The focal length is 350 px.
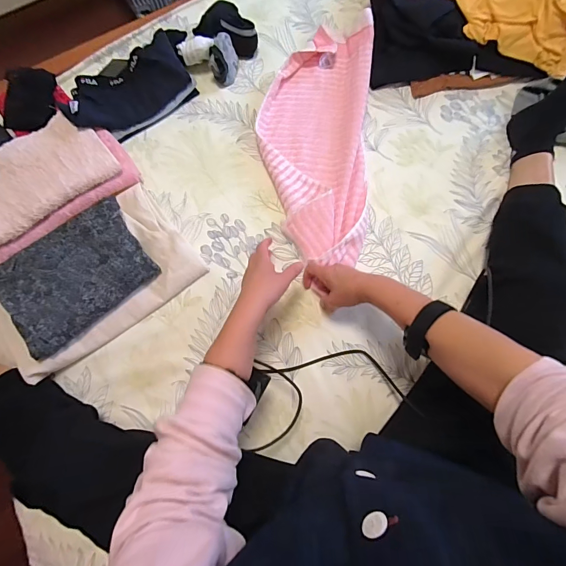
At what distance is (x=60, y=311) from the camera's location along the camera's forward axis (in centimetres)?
56.2

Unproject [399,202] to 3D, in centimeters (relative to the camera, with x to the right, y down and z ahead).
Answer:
(22.5, -15.6, 67.3)

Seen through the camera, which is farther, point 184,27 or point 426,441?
point 184,27

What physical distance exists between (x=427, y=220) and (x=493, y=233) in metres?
0.115

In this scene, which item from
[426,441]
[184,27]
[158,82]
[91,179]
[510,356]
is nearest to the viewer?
[510,356]

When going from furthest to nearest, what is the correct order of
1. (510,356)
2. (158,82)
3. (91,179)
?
(158,82) → (91,179) → (510,356)

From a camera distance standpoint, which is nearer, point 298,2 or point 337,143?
point 337,143

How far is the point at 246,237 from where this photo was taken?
2.168 feet

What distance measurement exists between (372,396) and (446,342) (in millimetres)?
214

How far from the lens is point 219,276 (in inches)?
25.14

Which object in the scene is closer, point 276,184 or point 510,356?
point 510,356

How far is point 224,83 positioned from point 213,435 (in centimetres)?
73.3

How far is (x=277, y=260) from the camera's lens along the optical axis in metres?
0.638

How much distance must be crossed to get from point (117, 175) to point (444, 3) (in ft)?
2.511

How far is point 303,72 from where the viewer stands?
78.7 cm

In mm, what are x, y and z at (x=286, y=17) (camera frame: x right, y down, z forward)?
(9, -654, 845)

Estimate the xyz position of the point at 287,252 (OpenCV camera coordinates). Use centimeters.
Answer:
(0.9, -5.7, 64.7)

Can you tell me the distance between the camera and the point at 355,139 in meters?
0.704

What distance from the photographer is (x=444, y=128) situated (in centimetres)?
72.4

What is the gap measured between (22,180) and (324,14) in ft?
2.535

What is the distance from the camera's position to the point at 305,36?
82.3 centimetres

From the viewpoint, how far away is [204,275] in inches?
25.16

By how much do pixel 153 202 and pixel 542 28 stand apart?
86.1cm
